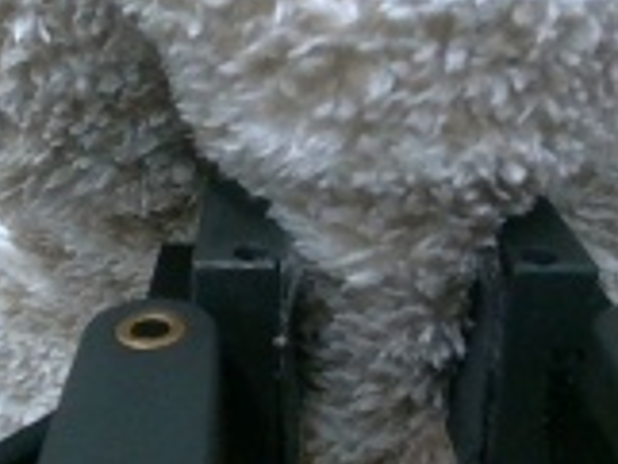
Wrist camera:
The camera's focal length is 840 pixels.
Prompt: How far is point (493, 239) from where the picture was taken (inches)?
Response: around 3.5 inches

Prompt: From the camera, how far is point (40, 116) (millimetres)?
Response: around 92 millimetres

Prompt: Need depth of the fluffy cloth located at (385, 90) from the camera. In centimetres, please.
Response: around 8.1 centimetres

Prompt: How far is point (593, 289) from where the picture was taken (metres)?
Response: around 0.082 metres

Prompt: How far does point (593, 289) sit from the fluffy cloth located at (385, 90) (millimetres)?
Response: around 28 millimetres

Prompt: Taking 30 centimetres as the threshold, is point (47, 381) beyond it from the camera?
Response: no

